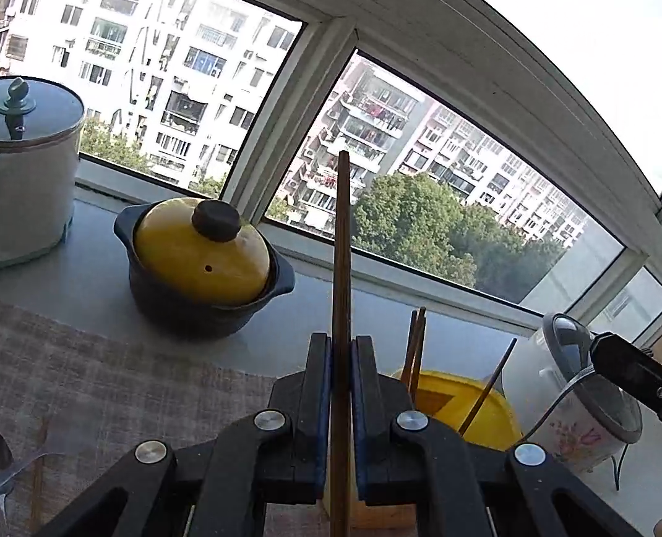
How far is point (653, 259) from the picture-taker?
731 mm

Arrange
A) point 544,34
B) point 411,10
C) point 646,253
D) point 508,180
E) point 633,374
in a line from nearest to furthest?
point 633,374, point 411,10, point 544,34, point 508,180, point 646,253

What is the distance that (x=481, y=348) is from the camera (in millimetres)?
673

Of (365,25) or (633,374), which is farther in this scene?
(365,25)

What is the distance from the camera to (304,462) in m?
0.07

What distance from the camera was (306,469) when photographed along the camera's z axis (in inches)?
2.75

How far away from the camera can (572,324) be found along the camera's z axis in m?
0.57

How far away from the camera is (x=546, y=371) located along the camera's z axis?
1.492 feet

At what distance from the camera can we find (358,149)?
1.721ft

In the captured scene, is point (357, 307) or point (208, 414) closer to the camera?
point (208, 414)

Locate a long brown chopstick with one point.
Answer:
(339, 254)

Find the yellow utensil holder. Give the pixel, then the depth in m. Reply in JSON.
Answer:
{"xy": [485, 408], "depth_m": 0.329}

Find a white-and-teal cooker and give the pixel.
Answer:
[8,174]

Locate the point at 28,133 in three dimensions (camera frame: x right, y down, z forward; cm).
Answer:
(-27.0, -11.5, 24.3)

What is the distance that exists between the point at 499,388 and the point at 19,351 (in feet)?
2.09

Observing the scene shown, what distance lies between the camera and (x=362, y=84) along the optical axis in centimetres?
45.7

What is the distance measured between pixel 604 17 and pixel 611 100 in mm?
164

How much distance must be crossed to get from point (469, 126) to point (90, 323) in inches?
21.94

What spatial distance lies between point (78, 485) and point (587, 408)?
566mm

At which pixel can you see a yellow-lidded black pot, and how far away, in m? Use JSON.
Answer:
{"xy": [204, 266], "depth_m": 0.337}

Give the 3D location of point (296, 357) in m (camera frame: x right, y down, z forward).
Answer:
(-0.041, 0.105, 0.442)
